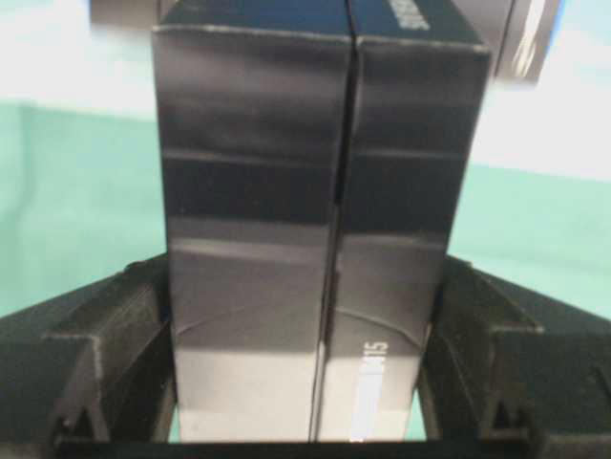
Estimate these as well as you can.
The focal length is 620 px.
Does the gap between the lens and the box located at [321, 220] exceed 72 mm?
yes
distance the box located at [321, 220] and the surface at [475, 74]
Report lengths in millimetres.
~34 mm
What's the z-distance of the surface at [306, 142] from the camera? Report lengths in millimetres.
~98 mm
